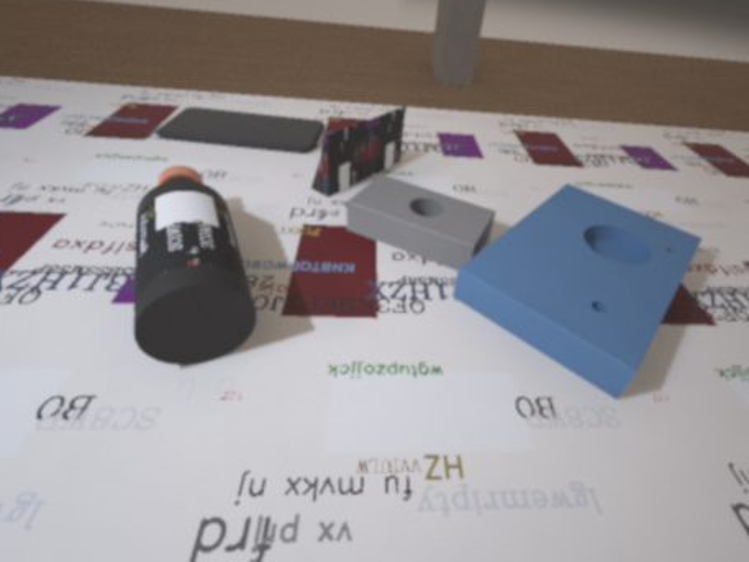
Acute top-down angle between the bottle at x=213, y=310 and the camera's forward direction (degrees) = 25
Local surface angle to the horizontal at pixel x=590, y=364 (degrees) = 90
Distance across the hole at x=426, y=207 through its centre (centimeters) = 2.6
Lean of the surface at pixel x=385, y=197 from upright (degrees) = 90
